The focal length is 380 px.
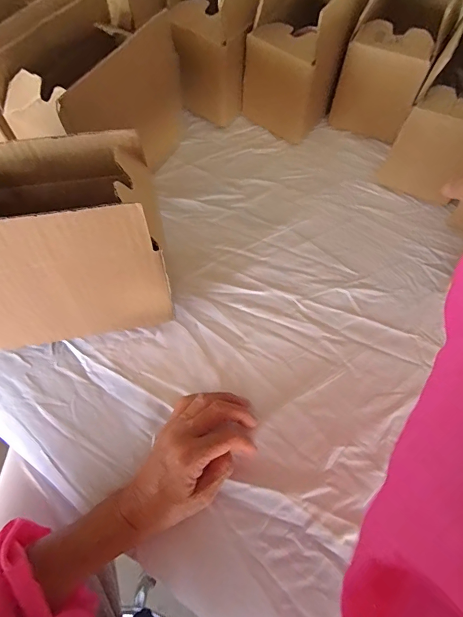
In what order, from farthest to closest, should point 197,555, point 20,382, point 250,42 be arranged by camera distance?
1. point 250,42
2. point 20,382
3. point 197,555

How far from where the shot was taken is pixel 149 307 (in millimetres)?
361

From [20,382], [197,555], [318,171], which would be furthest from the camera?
[318,171]

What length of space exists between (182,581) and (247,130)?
53.3 cm

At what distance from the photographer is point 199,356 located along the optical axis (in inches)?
15.33

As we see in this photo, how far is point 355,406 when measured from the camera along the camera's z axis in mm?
375

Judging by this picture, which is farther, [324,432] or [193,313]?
[193,313]

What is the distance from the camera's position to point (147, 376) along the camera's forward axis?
0.379 metres

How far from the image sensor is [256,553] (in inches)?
12.84

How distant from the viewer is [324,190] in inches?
19.32

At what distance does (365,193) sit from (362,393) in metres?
0.261

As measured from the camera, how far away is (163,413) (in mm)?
370

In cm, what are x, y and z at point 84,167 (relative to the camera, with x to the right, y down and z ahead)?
(-12.7, -12.1, 32.8)

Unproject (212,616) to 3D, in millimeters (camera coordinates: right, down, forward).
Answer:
(-17, 263, 333)

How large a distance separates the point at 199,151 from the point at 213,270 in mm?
192

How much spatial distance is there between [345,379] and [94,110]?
0.353 metres

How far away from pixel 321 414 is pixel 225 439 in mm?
106

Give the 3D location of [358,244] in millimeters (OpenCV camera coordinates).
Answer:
(149, -76, 452)

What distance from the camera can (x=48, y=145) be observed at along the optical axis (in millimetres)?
298

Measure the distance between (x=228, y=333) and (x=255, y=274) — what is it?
7.8 cm

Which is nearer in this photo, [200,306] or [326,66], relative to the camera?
[200,306]

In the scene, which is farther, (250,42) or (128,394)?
(250,42)

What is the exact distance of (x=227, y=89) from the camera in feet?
1.598
